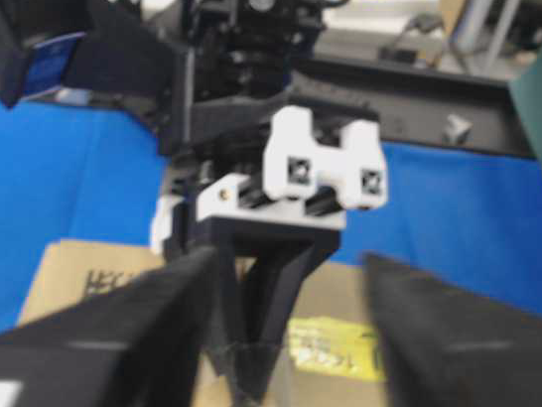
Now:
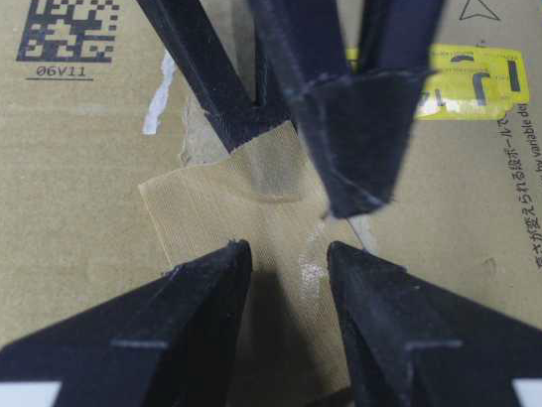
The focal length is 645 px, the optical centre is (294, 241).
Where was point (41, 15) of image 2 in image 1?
[95, 282]
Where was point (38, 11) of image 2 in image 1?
[93, 279]
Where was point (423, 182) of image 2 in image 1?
out of view
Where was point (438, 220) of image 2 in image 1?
out of view
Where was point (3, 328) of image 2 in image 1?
out of view
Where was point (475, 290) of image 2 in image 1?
out of view
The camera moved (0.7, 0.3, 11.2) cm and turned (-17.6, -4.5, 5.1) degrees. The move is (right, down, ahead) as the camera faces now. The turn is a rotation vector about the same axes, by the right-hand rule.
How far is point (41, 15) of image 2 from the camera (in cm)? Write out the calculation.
Same point in image 1: (95, 282)
Lens distortion: small
With the camera's turn undone = (95, 282) rotated by (17.6, 4.5, -5.1) degrees = (141, 98)
Disparity in x = 141 - 41 = 100 px
Pixels from centre = 141 - 294 = -153 px
Depth = (focal length × move right - pixels from centre × move ahead) / disparity = (645 × 0.7 - (-153) × 11.2) / 100 = (451.5 - (-1713.6)) / 100 = 2165.1 / 100 = 21.7 cm
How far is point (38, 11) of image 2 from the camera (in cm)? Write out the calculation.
Same point in image 1: (93, 279)
Lens distortion: small
With the camera's turn undone = (93, 279) rotated by (17.6, 4.5, -5.1) degrees = (139, 95)
Disparity in x = 139 - 38 = 101 px
Pixels from centre = 139 - 294 = -155 px
Depth = (focal length × move right - pixels from centre × move ahead) / disparity = (645 × 0.7 - (-155) × 11.2) / 101 = (451.5 - (-1736)) / 101 = 2187.5 / 101 = 21.7 cm
